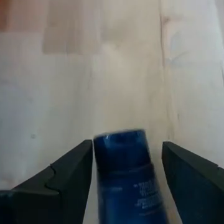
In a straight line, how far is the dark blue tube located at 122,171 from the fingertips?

approx. 16 millimetres

